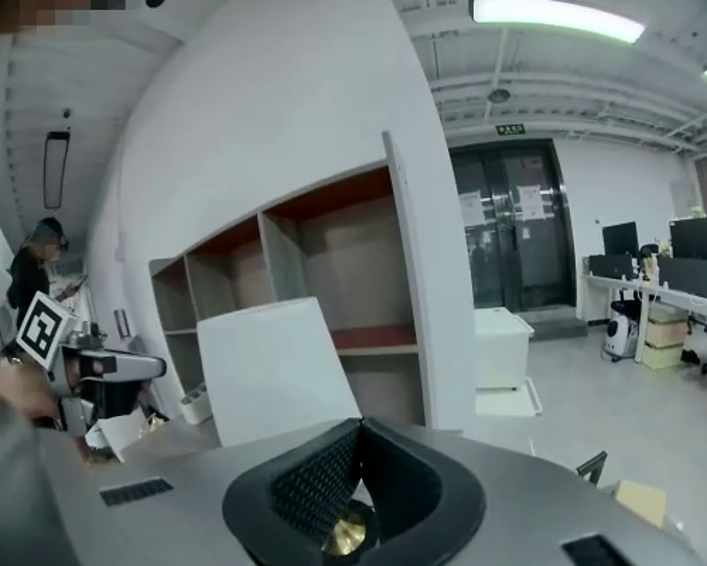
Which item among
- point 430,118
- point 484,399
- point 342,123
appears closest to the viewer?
point 430,118

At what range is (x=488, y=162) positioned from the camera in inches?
101.59

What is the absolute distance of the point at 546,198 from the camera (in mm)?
2303

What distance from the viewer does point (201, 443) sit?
485 mm

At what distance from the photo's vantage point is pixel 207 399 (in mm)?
652

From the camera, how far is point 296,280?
463mm

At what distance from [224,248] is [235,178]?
0.211 metres

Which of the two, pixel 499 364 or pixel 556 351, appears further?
pixel 556 351

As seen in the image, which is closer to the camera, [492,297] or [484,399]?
[484,399]

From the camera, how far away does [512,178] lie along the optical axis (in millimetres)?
2477

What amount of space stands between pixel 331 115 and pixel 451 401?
72.8 cm

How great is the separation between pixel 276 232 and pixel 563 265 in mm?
3652

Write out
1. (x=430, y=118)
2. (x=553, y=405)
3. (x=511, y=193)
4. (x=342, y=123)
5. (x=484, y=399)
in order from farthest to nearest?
1. (x=511, y=193)
2. (x=553, y=405)
3. (x=484, y=399)
4. (x=342, y=123)
5. (x=430, y=118)

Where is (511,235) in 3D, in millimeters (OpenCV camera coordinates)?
(2210, -729, 2585)

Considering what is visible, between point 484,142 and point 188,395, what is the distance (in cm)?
382.4

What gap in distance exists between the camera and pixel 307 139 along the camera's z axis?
48.5cm

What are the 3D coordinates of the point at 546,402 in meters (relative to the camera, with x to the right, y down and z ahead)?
(1.396, 0.832, 1.049)

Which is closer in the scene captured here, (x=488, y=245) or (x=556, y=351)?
(x=556, y=351)

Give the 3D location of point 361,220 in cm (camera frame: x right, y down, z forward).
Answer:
(1.6, -13.5, 45.6)

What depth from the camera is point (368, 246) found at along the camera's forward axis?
1.497ft

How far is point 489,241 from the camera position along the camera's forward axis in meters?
2.721

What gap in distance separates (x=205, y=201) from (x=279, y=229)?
438 millimetres

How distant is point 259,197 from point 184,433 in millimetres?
813
